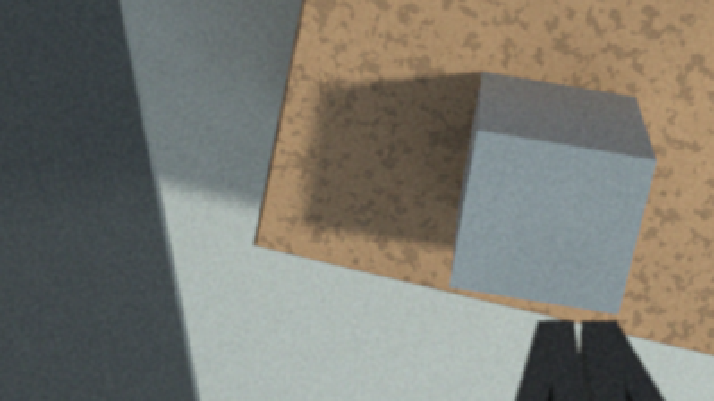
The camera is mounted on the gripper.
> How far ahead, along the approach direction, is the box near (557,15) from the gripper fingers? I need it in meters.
0.059
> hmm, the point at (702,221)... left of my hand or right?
right
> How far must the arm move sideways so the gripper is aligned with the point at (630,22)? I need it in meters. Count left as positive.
-0.013
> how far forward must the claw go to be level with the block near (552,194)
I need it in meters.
0.033
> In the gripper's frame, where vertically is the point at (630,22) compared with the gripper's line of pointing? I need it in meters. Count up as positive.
+0.023
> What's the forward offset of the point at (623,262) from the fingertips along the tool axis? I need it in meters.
0.033
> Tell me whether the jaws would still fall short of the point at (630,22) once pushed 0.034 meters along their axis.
Yep.
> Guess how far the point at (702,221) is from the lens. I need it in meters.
0.178
